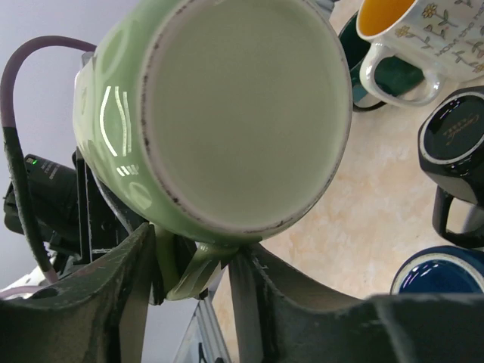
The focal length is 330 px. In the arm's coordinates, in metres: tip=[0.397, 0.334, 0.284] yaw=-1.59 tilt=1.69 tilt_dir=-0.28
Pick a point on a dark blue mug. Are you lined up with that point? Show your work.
Dark blue mug: at (448, 268)
Going straight down, the gripper lands: right of the image
Gap right in the image ≈ 0.015 m, after correcting for the viewing angle (in raw pixels, the point is left of the landing spot)
Gap up in the image ≈ 0.027 m
Image right, in the arm's axes = (cos(yaw), sin(yaw)) = (cos(-1.59), sin(-1.59)) = (-0.019, -1.000)
Image up, in the arm's axes = (-sin(yaw), cos(yaw)) = (1.000, -0.019)
Move = gap right × image right + gap up × image up = 0.015 × (-0.019, -1.000) + 0.027 × (1.000, -0.019) = (0.027, -0.016) m
New position = tip + move = (0.397, 0.334) + (0.027, -0.016) = (0.424, 0.318) m
Length of the move = √(0.027² + (-0.016)²) = 0.031 m
Lined up (within 0.02 m)? 0.031 ≥ 0.02, so no
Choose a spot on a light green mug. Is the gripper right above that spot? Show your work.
Light green mug: at (212, 107)
Going straight down, the gripper lands: right of the image
Gap right in the image ≈ 0.063 m, after correcting for the viewing angle (in raw pixels, the point is left of the landing spot)
Gap up in the image ≈ -0.024 m
Image right, in the arm's axes = (cos(yaw), sin(yaw)) = (cos(-1.59), sin(-1.59)) = (-0.019, -1.000)
Image up, in the arm's axes = (-sin(yaw), cos(yaw)) = (1.000, -0.019)
Move = gap right × image right + gap up × image up = 0.063 × (-0.019, -1.000) + (-0.024) × (1.000, -0.019) = (-0.025, -0.063) m
New position = tip + move = (0.397, 0.334) + (-0.025, -0.063) = (0.372, 0.271) m
Length of the move = √((-0.025)² + (-0.063)²) = 0.068 m
Lined up (within 0.02 m)? 0.068 ≥ 0.02, so no
